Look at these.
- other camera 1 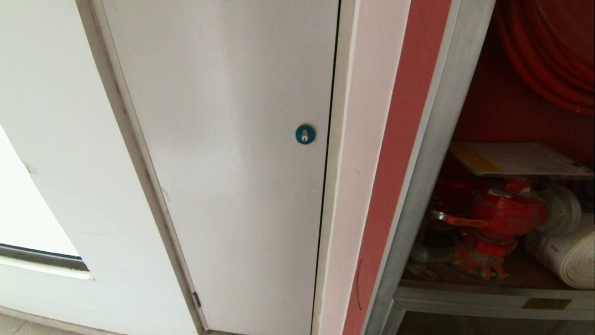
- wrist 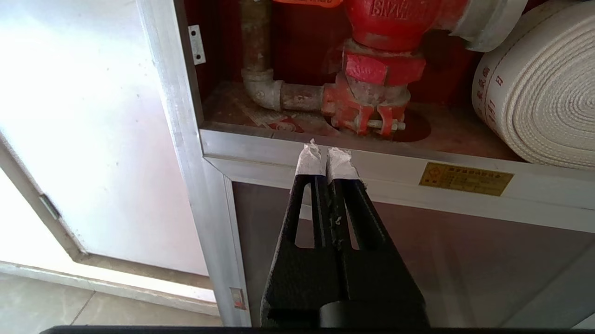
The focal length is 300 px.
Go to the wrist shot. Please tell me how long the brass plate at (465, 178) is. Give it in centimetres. 9.0cm.
